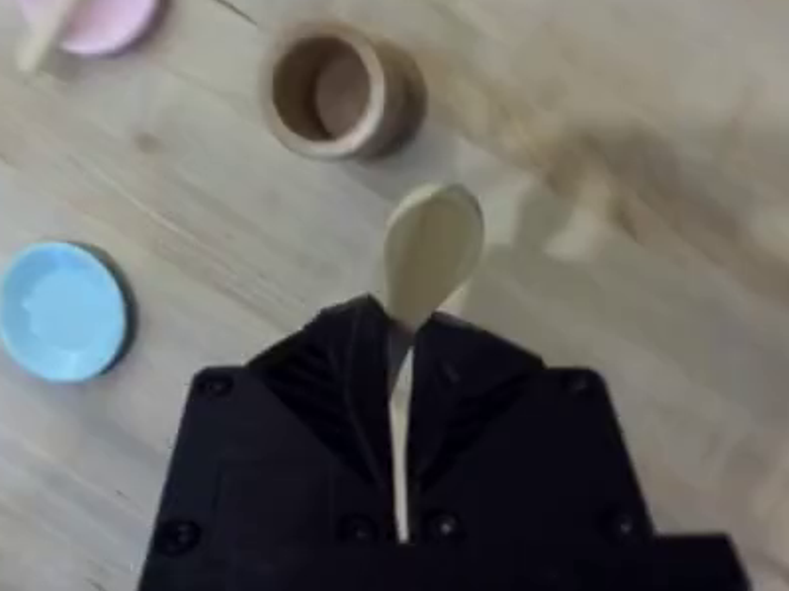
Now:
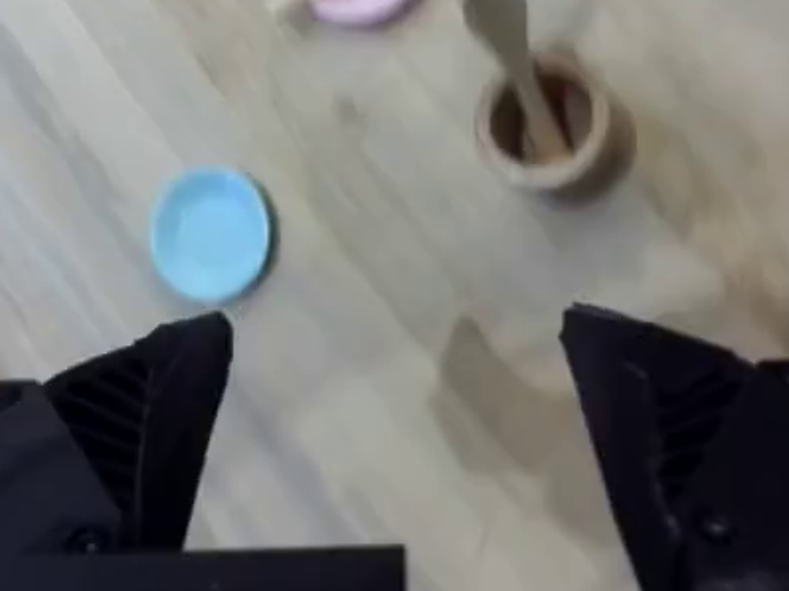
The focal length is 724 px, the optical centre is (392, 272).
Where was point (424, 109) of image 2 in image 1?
[217, 115]
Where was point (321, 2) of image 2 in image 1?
[73, 41]
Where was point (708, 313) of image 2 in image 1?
[544, 209]
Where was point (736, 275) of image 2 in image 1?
[555, 166]
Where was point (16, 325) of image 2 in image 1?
out of view
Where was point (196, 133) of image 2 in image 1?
[5, 217]
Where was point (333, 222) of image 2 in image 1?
[175, 254]
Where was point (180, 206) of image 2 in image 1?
[19, 295]
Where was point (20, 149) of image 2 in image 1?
out of view
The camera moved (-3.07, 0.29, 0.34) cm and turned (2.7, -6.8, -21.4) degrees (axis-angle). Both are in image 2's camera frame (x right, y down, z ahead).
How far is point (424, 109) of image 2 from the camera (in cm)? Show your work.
Same point in image 1: (217, 115)
Lens distortion: small
With the camera's turn undone = (217, 115) rotated by (-2.7, 6.8, 21.4) degrees = (366, 116)
Parallax in x = 366 - 424 = -58 px
Pixels from centre = 366 - 392 = -26 px
Depth = (focal length × move right - pixels from centre × move ahead) / parallax = (724 × (-3.07) - (-26) × 0.34) / (-58) = (-2222.68 - (-8.84)) / (-58) = -2213.84 / (-58) = 38.2 cm
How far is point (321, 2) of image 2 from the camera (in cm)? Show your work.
Same point in image 1: (73, 41)
Lens distortion: small
With the camera's turn undone = (73, 41) rotated by (-2.7, 6.8, 21.4) degrees = (266, 6)
Parallax in x = 266 - 321 = -55 px
Pixels from centre = 266 - 392 = -126 px
Depth = (focal length × move right - pixels from centre × move ahead) / parallax = (724 × (-3.07) - (-126) × 0.34) / (-55) = (-2222.68 - (-42.84)) / (-55) = -2179.84 / (-55) = 39.6 cm
